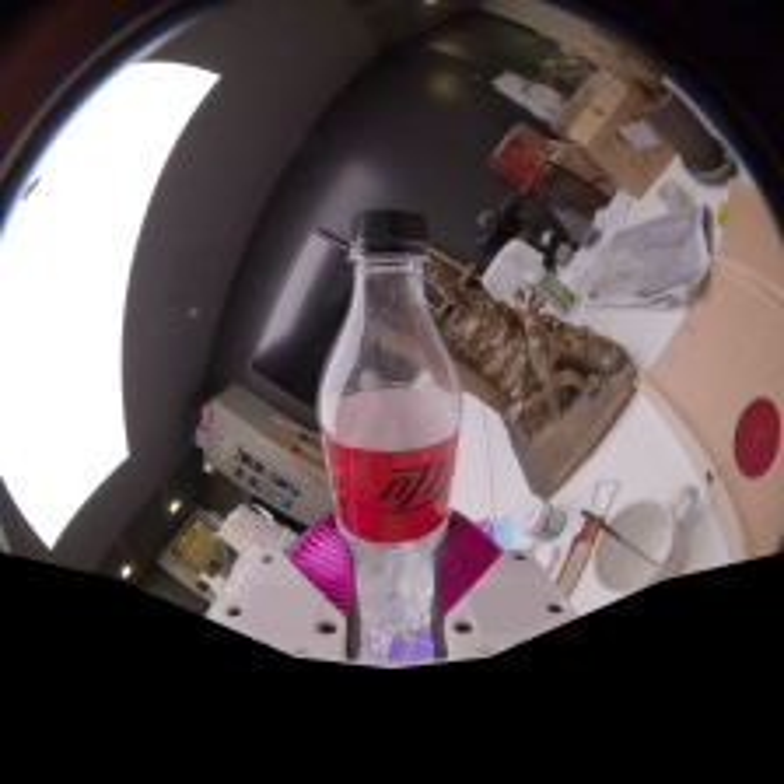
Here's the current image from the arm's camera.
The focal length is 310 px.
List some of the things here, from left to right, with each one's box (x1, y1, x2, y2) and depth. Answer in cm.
- black monitor: [252, 231, 354, 410], 250.4 cm
- bronze sculpture: [427, 262, 637, 497], 42.9 cm
- cardboard box: [490, 122, 553, 186], 138.4 cm
- white plastic container: [494, 497, 567, 542], 35.2 cm
- wooden handled tool: [556, 518, 602, 595], 29.0 cm

